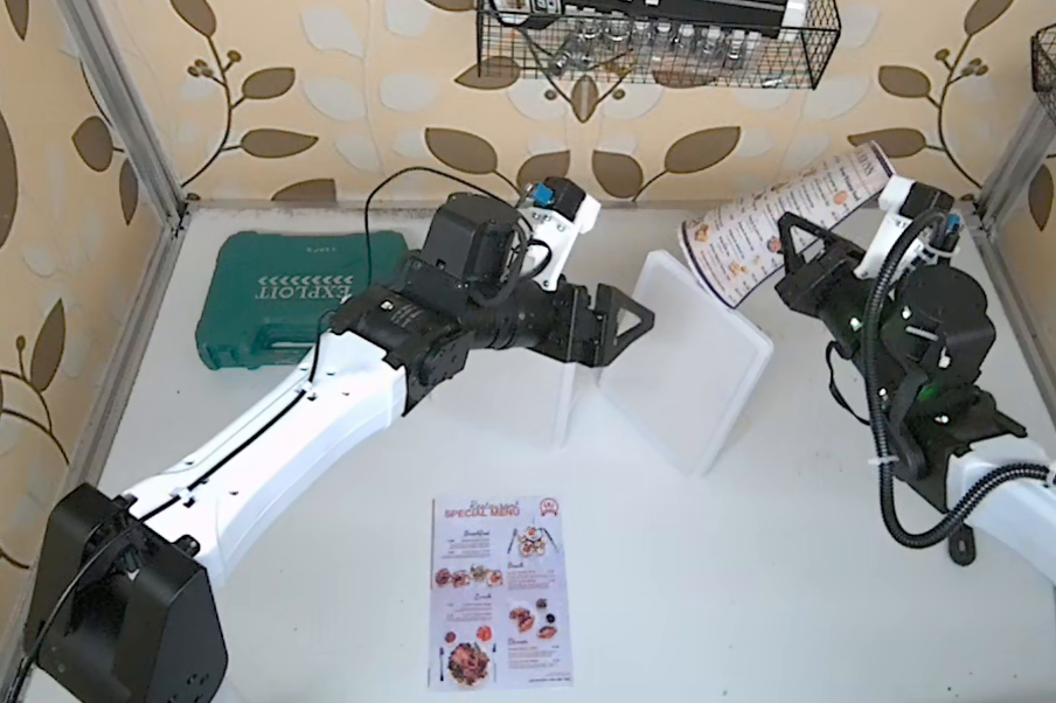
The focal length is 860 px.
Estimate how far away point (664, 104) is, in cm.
112.4
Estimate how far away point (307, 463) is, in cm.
51.1
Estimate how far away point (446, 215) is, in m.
0.610
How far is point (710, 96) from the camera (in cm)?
111.6
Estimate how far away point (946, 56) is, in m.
1.071
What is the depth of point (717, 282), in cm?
84.1
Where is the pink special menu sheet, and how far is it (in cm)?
(498, 594), 88.3 cm
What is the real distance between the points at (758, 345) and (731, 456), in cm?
19.9
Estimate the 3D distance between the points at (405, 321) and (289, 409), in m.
0.106
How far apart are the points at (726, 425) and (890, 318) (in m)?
0.279
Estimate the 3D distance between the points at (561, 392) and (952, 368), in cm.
41.7
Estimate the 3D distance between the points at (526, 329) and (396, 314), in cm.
13.0
